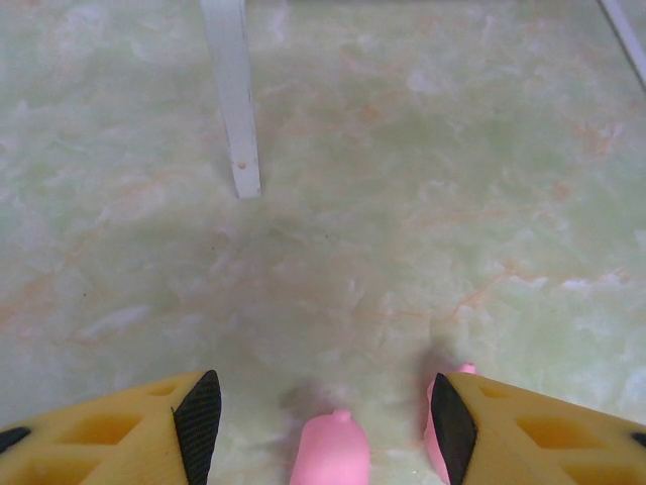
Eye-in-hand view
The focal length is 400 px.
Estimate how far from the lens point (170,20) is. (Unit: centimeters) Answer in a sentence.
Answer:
Relative to the camera, point (170,20) sits at a depth of 24.3 cm.
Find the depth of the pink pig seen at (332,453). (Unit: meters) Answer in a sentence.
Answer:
The estimated depth of the pink pig seen at (332,453) from the camera is 0.149 m.
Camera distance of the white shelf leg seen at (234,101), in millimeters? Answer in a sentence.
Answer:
The distance between the lens and the white shelf leg seen at (234,101) is 138 mm.
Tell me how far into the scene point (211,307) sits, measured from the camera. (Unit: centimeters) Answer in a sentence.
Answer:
From the lens, point (211,307) is about 18.7 cm away.
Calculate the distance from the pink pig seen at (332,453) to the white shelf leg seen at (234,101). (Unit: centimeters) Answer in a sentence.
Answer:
The white shelf leg seen at (234,101) lies at a distance from the pink pig seen at (332,453) of about 13.4 cm.
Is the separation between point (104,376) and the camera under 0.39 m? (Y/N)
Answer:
Y
